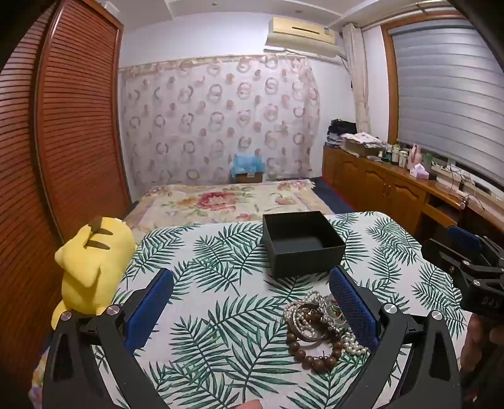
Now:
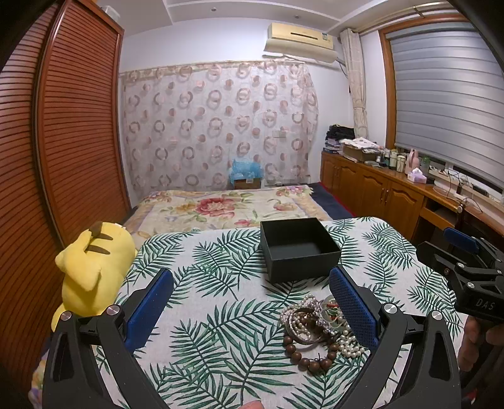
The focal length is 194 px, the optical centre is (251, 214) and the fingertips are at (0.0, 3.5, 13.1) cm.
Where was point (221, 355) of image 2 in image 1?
[222, 352]
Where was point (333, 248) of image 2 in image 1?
[338, 242]
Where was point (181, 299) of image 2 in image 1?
[181, 295]
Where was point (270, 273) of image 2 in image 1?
[272, 267]
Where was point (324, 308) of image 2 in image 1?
[329, 304]
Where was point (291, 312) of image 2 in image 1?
[295, 308]
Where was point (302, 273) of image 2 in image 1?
[305, 268]
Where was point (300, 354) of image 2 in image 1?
[304, 351]
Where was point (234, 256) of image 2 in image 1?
[235, 250]
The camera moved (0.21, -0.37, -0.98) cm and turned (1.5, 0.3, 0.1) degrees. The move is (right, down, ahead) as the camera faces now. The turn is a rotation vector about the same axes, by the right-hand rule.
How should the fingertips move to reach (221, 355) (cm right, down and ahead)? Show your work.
Match in image 1: (222, 352)
Lens distortion: too large to triangulate
Depth by eye ≈ 20.2 cm
Right of the camera ≈ -3.9 cm
Down from the camera ≈ 18.4 cm
Offset = (right, down, depth) − fingertips = (-3.9, 18.4, 20.2) − (0.0, 3.5, 13.1) = (-3.9, 14.9, 7.1) cm
Between the fingers? no
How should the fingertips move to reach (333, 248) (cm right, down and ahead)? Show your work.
Match in image 1: (338, 242)
Lens distortion: small
Corrected for the turn = (338, 242) rotated by (-1.5, -0.3, -0.1) degrees = (337, 247)
Shift in x = 337 − 333 = 4 px, too small to triangulate
Depth by eye ≈ 33.0 cm
Right of the camera ≈ 15.0 cm
Down from the camera ≈ 6.3 cm
Offset = (right, down, depth) − fingertips = (15.0, 6.3, 33.0) − (0.0, 3.5, 13.1) = (15.0, 2.8, 19.9) cm
Between the fingers? no
